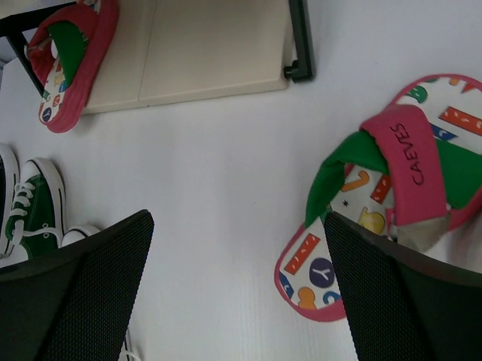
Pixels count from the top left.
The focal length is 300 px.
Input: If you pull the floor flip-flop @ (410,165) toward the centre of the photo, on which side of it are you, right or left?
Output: left
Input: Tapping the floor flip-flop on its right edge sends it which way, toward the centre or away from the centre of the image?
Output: toward the centre
